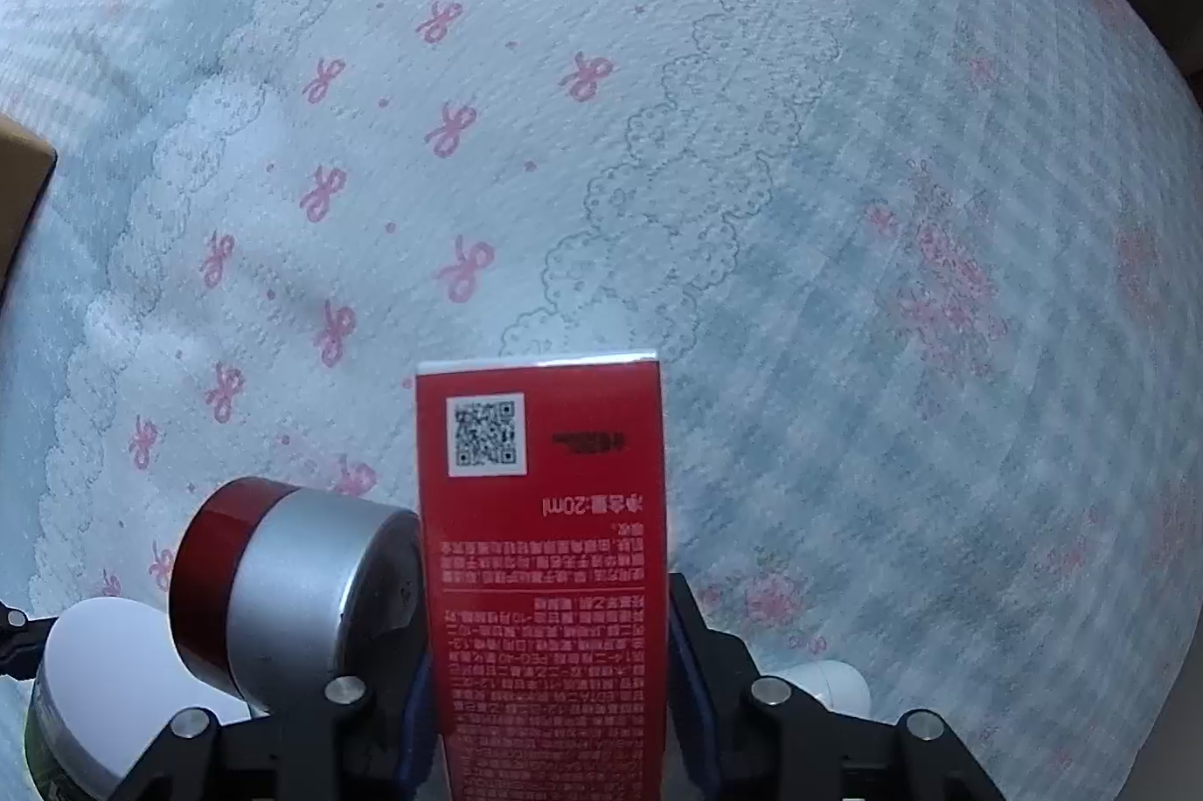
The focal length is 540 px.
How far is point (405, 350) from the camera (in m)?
0.116
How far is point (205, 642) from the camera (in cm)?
8.0
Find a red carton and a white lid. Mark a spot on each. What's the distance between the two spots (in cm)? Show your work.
Red carton: pixel (540, 461), depth ~ 8.1 cm
White lid: pixel (127, 674), depth ~ 12.8 cm
Difference across the image ~ 16.1 cm
Depth difference = 12.8 - 8.1 = 4.7 cm
Total distance = sqrt(difference across the image**2 + depth difference**2) = sqrt(16.1**2 + 4.7**2) = 16.8 cm
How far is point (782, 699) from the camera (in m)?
0.073
